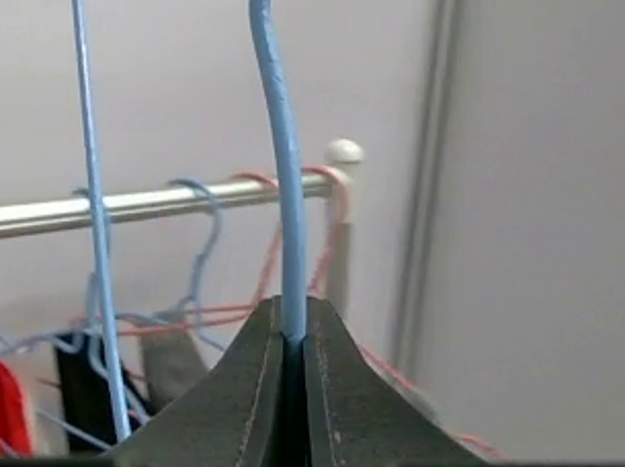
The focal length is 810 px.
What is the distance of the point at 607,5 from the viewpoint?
86.3 centimetres

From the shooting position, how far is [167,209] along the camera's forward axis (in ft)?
1.667

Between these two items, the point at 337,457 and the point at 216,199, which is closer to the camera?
the point at 337,457

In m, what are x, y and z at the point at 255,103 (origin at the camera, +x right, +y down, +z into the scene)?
(-0.058, -0.131, 0.808)

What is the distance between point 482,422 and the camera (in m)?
1.024

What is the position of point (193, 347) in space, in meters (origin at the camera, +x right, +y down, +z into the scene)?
(-0.099, 0.094, 0.668)

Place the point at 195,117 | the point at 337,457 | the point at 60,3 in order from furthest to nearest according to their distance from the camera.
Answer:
1. the point at 195,117
2. the point at 60,3
3. the point at 337,457

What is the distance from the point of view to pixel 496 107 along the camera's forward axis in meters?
0.966

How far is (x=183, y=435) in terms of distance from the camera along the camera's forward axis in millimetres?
86

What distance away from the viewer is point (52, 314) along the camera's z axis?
0.692m

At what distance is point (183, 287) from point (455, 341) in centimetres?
40.6

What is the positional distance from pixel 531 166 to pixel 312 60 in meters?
0.291

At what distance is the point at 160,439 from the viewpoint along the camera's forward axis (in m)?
0.084

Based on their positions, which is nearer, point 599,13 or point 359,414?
point 359,414

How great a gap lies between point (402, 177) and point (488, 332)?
0.222 m

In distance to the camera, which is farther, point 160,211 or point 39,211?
point 160,211

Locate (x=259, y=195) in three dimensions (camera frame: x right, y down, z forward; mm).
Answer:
(-38, -27, 565)

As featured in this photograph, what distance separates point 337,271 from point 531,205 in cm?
38.7

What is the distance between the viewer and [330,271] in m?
0.648

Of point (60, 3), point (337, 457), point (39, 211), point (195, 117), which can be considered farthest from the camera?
point (195, 117)

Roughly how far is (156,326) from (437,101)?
50.8 centimetres

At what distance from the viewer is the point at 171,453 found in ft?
0.261

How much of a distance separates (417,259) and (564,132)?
0.254 m
